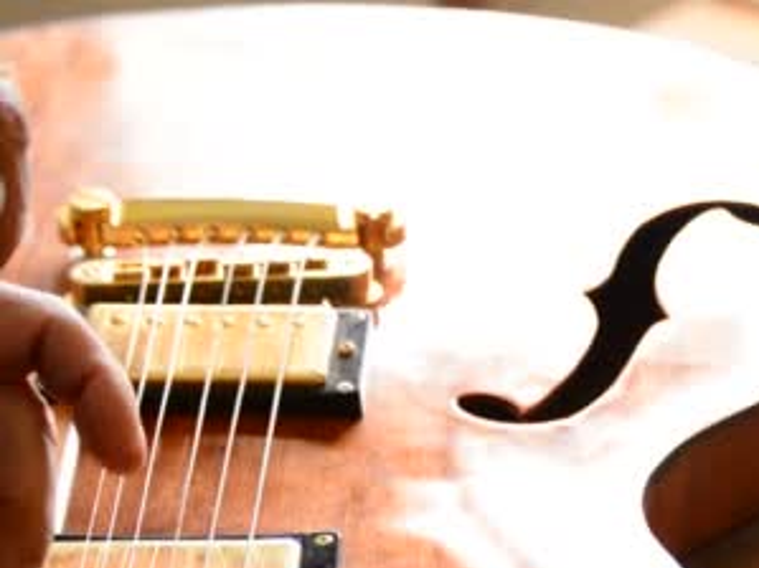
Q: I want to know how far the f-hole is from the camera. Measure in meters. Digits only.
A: 0.956
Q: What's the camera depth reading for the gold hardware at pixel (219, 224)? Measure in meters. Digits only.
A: 0.962
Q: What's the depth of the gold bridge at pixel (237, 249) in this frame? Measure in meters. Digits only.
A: 0.955
